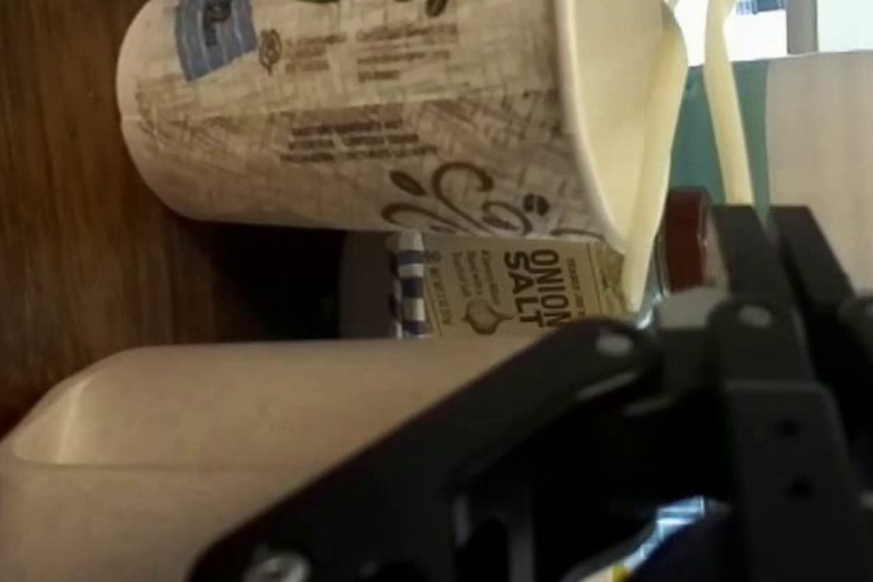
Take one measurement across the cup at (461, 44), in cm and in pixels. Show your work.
True span ≈ 13.0 cm
Endpoints: (135, 21), (666, 59)
Span in pixels = √((666 − 135)² + (59 − 21)²) = 532 px
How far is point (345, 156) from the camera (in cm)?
21.9
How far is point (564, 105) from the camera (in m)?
0.19
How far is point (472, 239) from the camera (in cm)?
34.4
